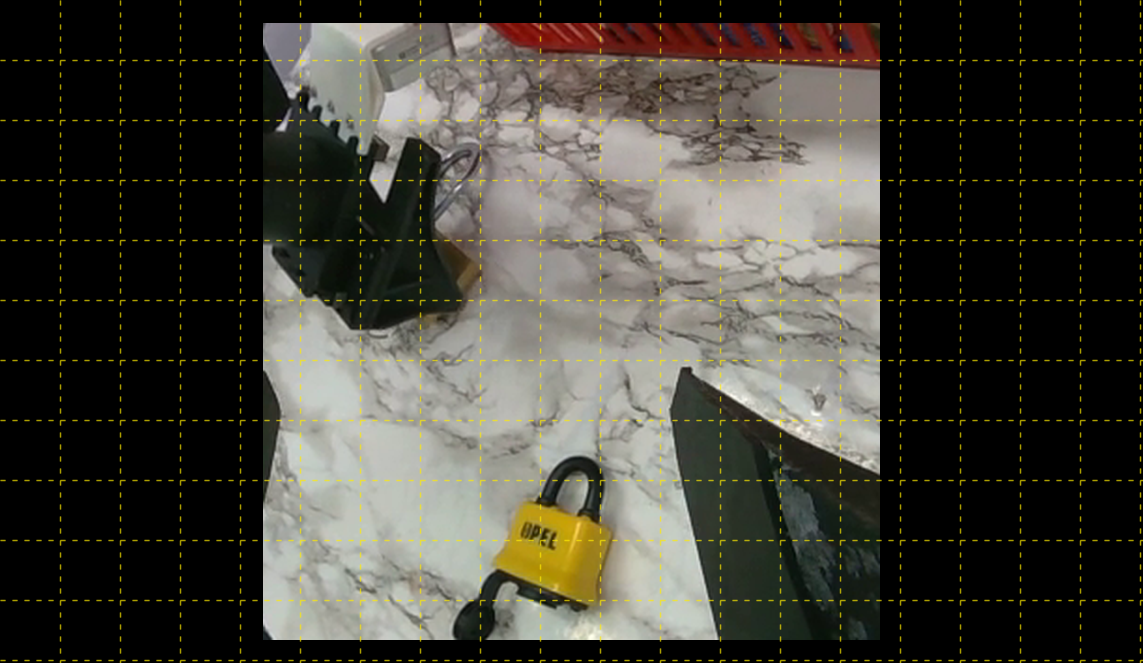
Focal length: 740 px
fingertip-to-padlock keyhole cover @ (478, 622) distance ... 23.2 centimeters
